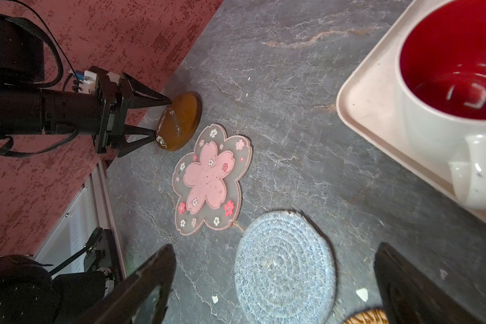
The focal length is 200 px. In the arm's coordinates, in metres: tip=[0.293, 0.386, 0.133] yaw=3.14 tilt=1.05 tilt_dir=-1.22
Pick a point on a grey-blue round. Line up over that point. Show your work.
Grey-blue round: pixel (284, 262)
Where the gripper would land: (337, 256)
Offset right in the picture ≈ -0.050 m
Offset up in the picture ≈ -0.005 m
Picture right, in the arm's axes = (cos(yaw), sin(yaw)) = (cos(3.14), sin(3.14)) = (-1.000, 0.002)
Picture up, in the arm's axes = (-sin(yaw), cos(yaw)) = (-0.002, -1.000)
Move = offset right × picture right + offset up × picture up = -0.050 × (-1.000, 0.002) + (-0.005) × (-0.002, -1.000) = (0.050, 0.005) m
New position = tip + move = (0.293, 0.386) + (0.050, 0.005) = (0.343, 0.391) m
Length of the move = √(0.050² + 0.005²) = 0.050 m
Lined up already (within 0.02 m)? 0.050 ≥ 0.02, so no
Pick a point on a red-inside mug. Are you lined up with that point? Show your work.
Red-inside mug: pixel (482, 56)
Where the gripper would land: (337, 256)
Offset right in the picture ≈ 0.136 m
Offset up in the picture ≈ 0.119 m
Picture right, in the arm's axes = (cos(yaw), sin(yaw)) = (cos(3.14), sin(3.14)) = (-1.000, 0.002)
Picture up, in the arm's axes = (-sin(yaw), cos(yaw)) = (-0.002, -1.000)
Move = offset right × picture right + offset up × picture up = 0.136 × (-1.000, 0.002) + 0.119 × (-0.002, -1.000) = (-0.136, -0.119) m
New position = tip + move = (0.293, 0.386) + (-0.136, -0.119) = (0.157, 0.267) m
Length of the move = √((-0.136)² + (-0.119)²) = 0.181 m
Lined up (within 0.02 m)? 0.181 ≥ 0.02, so no
